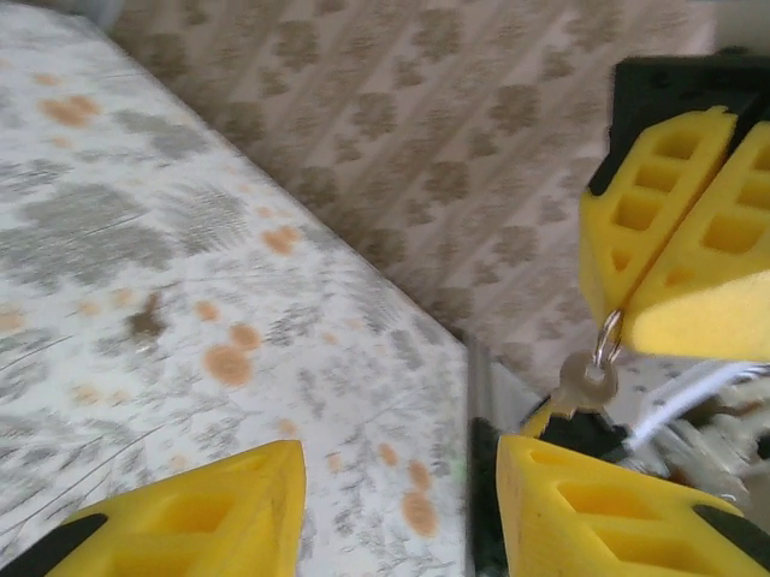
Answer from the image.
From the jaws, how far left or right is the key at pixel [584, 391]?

Right by 1.8 in

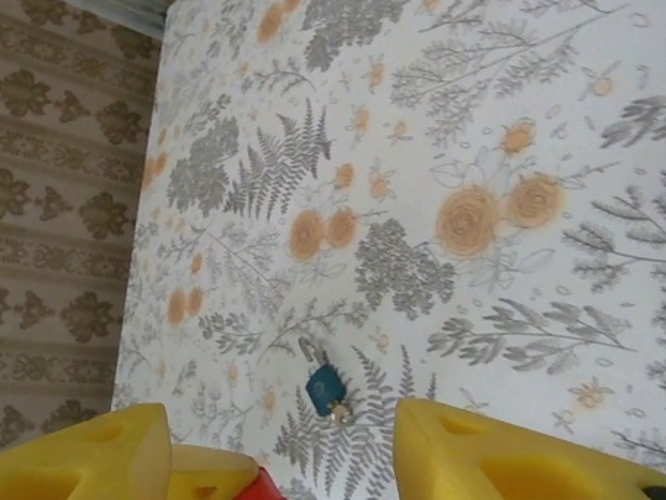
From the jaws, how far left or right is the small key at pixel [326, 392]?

Right by 1.4 in

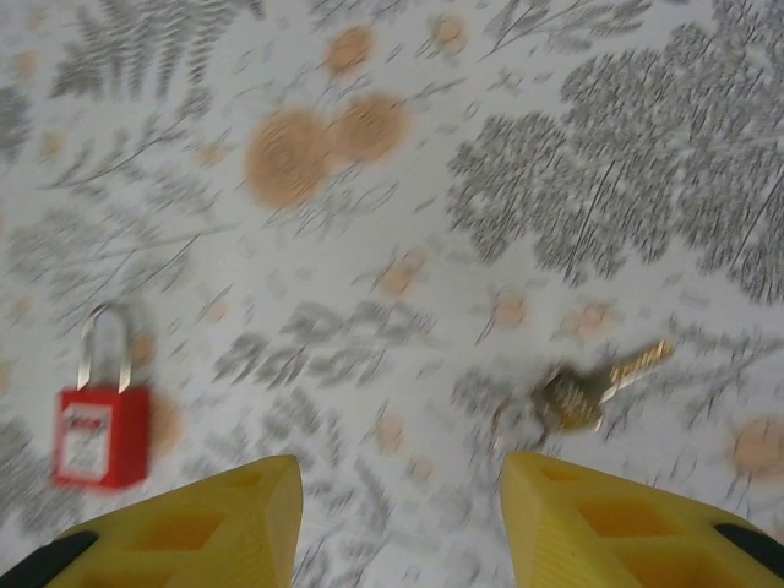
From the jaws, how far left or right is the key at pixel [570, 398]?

Right by 2.5 in

